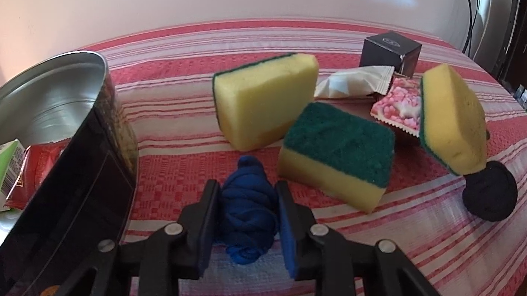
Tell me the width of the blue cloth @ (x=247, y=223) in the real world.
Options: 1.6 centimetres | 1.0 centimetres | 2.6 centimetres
2.6 centimetres
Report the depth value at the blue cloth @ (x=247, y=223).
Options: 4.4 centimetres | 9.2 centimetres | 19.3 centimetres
9.2 centimetres
